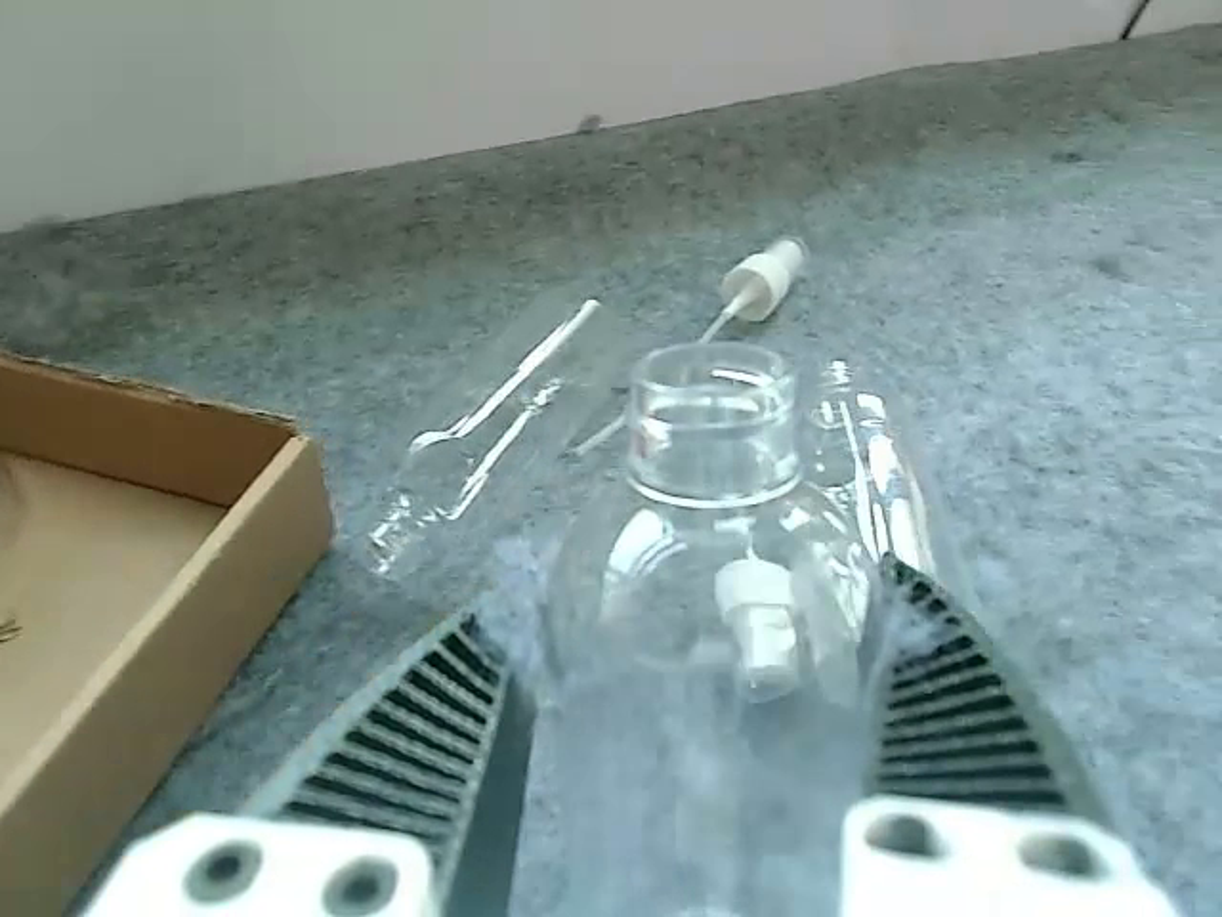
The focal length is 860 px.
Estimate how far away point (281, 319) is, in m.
0.34
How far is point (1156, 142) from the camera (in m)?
0.47
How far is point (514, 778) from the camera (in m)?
0.10
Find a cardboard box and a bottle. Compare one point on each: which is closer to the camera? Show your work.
Cardboard box: at (172, 514), depth ~ 26.3 cm
Bottle: at (722, 610), depth ~ 10.6 cm
Compare the depths: 10.6 < 26.3
Closer: bottle
